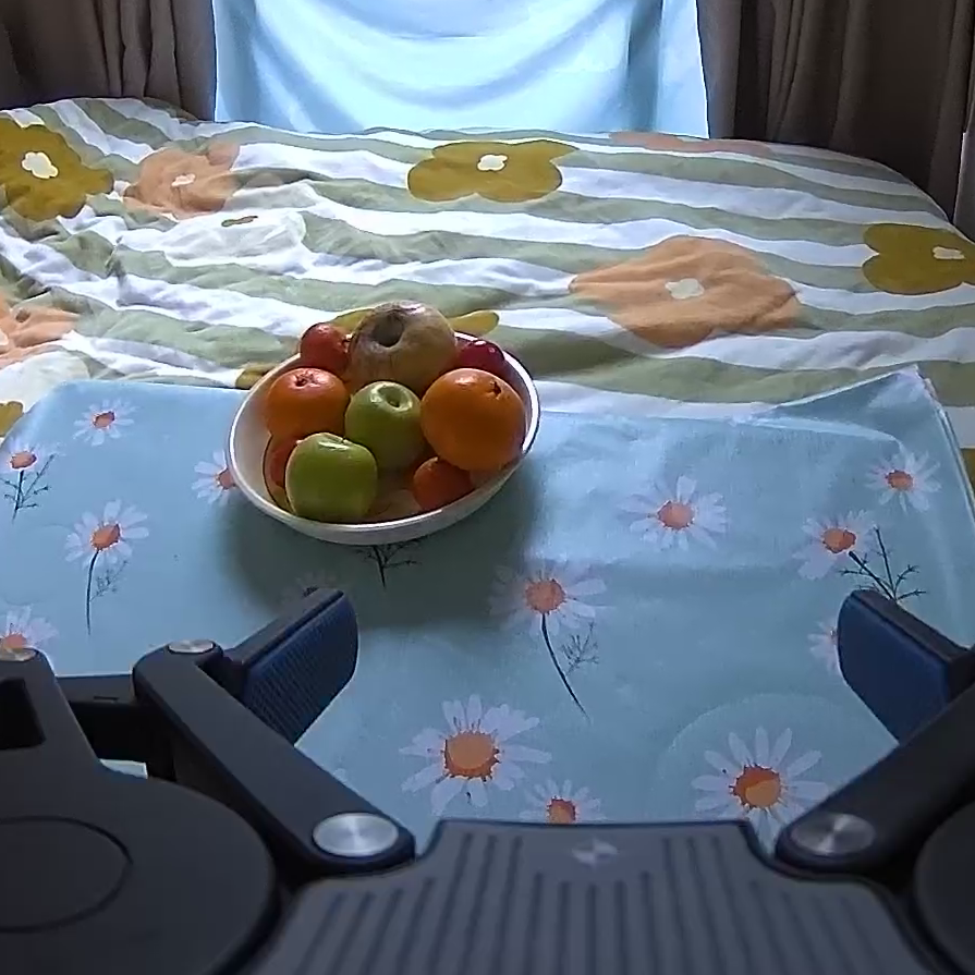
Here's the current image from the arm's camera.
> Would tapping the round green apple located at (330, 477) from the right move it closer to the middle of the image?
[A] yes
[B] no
B
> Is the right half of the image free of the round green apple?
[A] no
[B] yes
B
